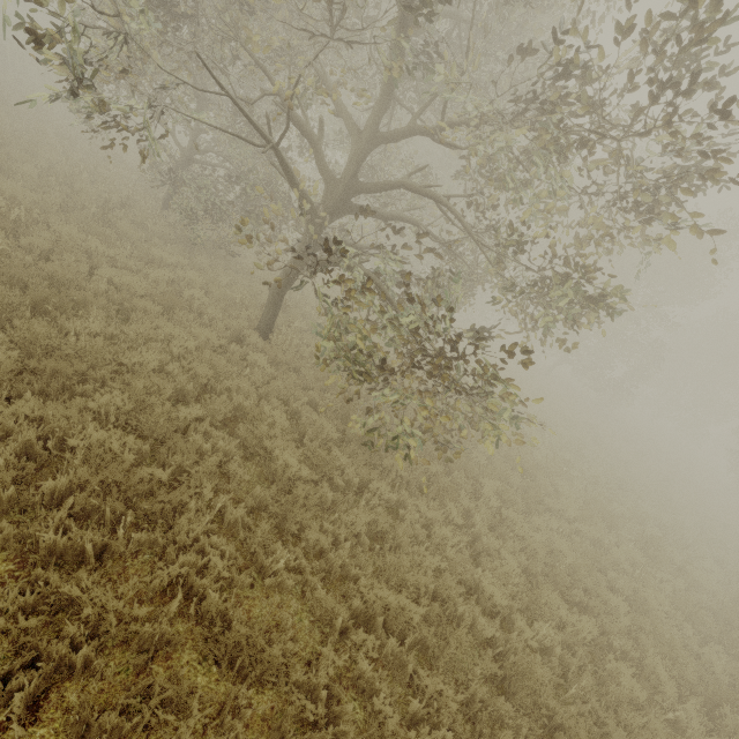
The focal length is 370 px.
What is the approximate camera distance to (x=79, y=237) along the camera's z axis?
28.8ft

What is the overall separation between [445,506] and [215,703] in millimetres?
4847

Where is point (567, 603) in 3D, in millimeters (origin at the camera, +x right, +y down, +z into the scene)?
(3770, 4452, 7035)

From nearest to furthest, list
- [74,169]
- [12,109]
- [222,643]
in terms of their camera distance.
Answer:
[222,643] < [74,169] < [12,109]

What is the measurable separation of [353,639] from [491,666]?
1927 millimetres

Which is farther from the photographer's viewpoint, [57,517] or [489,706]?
[489,706]

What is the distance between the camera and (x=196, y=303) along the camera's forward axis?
9023 millimetres

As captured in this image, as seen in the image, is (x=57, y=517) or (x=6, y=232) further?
(x=6, y=232)

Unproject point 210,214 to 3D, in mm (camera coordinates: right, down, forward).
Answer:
(-4948, -4840, 11516)

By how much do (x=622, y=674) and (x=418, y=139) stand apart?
21566mm

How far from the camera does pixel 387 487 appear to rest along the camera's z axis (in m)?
6.57

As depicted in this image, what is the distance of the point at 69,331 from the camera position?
613 centimetres

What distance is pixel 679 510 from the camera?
15.2m

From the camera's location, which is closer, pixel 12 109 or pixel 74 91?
pixel 74 91

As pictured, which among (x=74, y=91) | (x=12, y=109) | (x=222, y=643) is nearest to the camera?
(x=222, y=643)

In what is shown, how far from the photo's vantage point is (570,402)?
24078 millimetres

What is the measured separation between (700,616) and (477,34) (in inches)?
621

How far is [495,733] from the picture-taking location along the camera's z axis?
4.09 metres

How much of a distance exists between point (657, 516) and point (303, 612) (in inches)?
566

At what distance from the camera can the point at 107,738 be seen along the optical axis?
2715 mm

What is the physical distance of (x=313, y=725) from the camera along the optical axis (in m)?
3.44

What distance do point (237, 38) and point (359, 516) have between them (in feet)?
29.0

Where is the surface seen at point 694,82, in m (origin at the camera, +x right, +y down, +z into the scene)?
(3.58, -3.16, 4.07)
